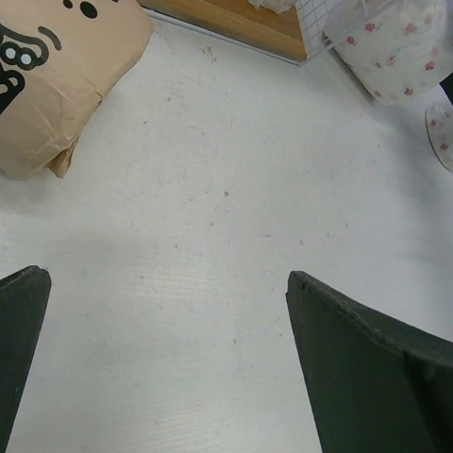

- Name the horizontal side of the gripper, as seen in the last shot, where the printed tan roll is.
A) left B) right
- A
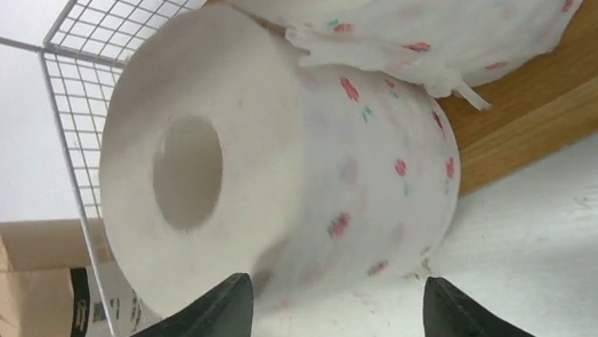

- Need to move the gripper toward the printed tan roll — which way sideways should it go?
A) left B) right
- A
